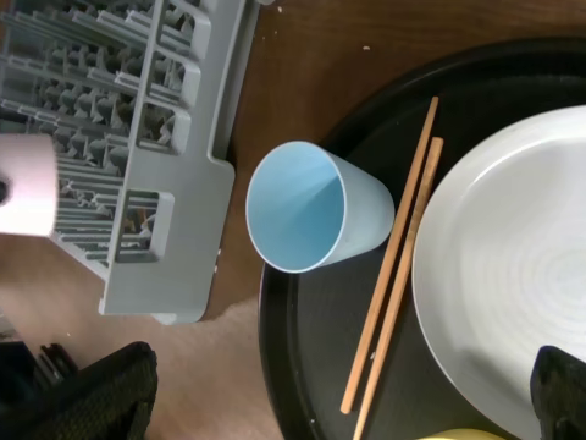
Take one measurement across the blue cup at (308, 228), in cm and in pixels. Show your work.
True size: about 7.4 cm
Opposite edges: (286, 270), (344, 160)
Size in the image = sqrt((344 - 286)^2 + (270 - 160)^2) = 124 px
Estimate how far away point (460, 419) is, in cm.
25.8
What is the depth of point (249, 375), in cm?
36.8
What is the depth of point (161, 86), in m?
0.320
